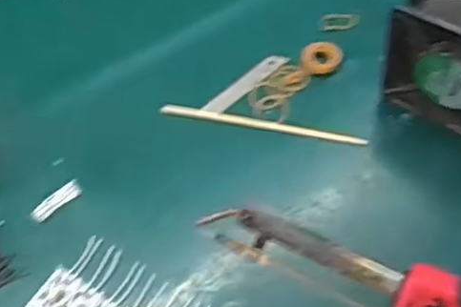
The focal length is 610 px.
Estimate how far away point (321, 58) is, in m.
0.590
